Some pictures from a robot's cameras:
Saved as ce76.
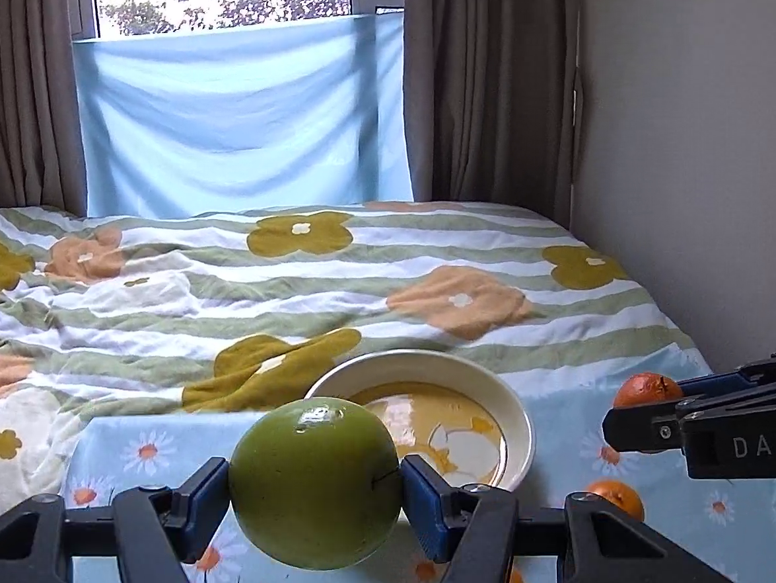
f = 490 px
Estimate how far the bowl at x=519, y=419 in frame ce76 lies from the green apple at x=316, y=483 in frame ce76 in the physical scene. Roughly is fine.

33cm

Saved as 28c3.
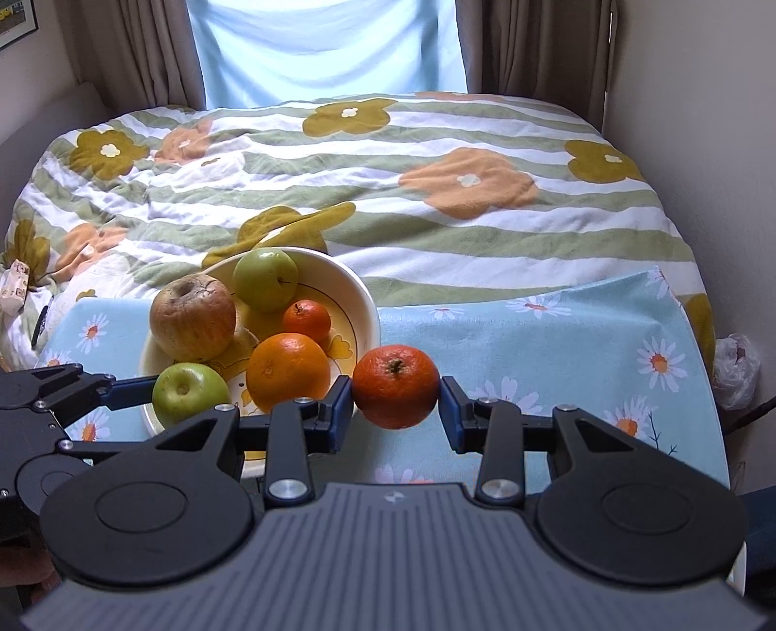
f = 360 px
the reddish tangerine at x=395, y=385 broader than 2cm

Yes

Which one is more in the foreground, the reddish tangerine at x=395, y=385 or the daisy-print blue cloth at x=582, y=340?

The reddish tangerine

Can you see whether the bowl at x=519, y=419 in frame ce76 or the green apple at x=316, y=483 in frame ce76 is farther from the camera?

The bowl

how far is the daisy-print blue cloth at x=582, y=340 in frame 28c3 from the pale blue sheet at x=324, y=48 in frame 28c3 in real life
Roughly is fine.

146cm

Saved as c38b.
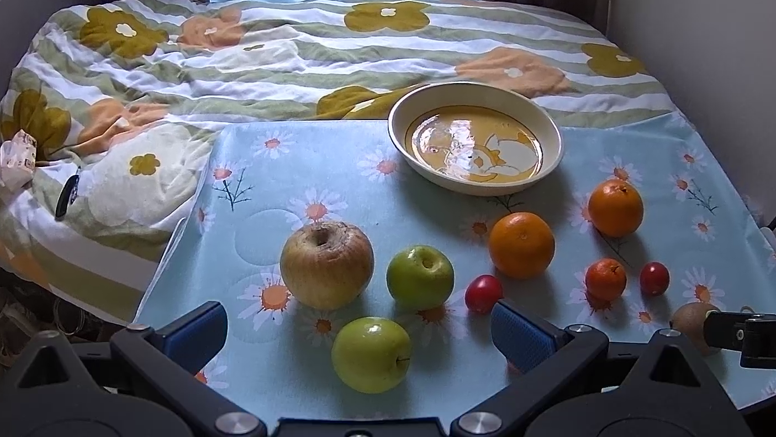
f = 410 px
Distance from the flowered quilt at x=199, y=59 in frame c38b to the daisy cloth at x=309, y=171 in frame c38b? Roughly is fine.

86cm

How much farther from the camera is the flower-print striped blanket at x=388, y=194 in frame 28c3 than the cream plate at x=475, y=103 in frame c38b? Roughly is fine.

20cm

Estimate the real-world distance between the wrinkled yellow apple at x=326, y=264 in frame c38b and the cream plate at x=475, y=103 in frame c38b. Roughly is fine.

33cm

